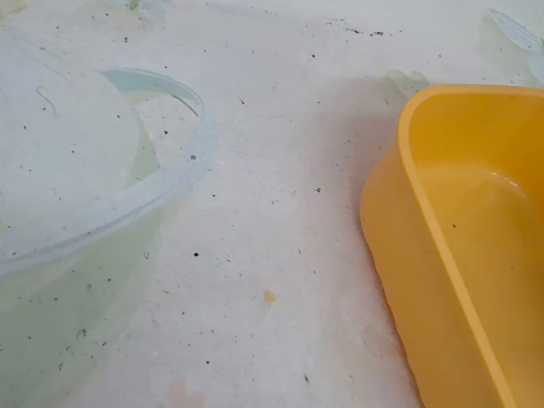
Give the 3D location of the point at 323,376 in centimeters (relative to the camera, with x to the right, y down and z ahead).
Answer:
(2.4, 7.4, 24.2)

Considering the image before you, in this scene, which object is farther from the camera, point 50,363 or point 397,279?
point 397,279

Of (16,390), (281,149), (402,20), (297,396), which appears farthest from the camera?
(402,20)

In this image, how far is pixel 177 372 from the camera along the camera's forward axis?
221 mm

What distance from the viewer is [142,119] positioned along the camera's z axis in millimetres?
274

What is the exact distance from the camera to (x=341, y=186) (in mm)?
300

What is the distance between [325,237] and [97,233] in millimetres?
116

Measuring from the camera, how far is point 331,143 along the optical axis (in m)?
0.313

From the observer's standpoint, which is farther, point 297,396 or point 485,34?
point 485,34

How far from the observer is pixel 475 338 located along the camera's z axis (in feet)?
0.664

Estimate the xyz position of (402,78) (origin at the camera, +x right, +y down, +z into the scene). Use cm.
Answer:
(9.4, -8.5, 36.8)

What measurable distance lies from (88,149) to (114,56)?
61 mm

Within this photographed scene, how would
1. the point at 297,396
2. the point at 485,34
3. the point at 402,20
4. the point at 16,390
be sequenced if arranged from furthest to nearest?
the point at 485,34 → the point at 402,20 → the point at 297,396 → the point at 16,390

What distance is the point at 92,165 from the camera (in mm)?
252

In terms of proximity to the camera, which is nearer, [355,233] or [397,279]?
[397,279]

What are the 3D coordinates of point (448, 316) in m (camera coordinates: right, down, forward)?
(0.074, 0.043, 0.217)

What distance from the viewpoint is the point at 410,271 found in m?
0.240

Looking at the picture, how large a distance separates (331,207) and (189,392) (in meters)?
0.121

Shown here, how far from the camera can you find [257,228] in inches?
10.51

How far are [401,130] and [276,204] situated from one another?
77mm

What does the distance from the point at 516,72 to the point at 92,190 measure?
0.355 m

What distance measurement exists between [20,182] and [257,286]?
0.117 m

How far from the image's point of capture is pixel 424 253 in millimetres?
227
